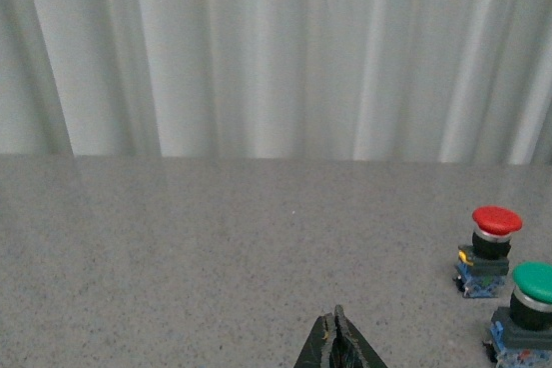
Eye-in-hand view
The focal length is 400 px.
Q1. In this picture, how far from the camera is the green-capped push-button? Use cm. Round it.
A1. 25cm

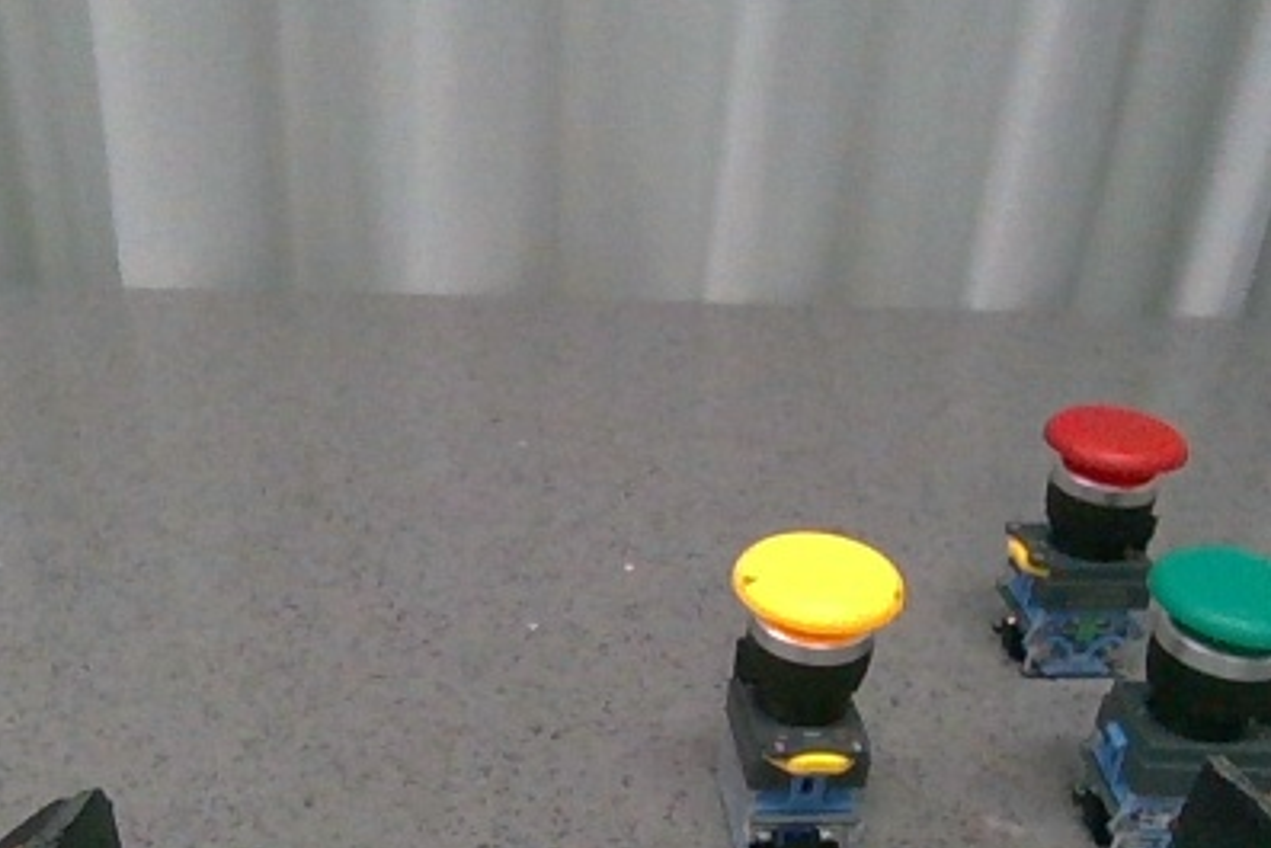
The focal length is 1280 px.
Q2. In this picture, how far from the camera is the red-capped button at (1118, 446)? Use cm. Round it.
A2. 35cm

